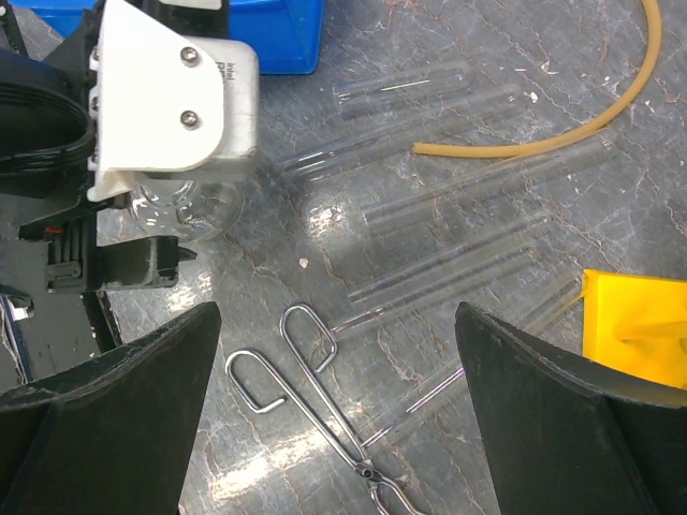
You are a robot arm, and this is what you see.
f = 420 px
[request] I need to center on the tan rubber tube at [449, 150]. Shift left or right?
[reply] I'd say right.
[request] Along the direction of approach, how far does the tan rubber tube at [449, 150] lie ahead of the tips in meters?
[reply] The tan rubber tube at [449, 150]: 0.170 m.
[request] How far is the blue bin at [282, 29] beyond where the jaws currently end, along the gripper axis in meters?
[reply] It's 0.209 m.
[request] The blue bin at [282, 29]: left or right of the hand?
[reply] Confirmed: left.
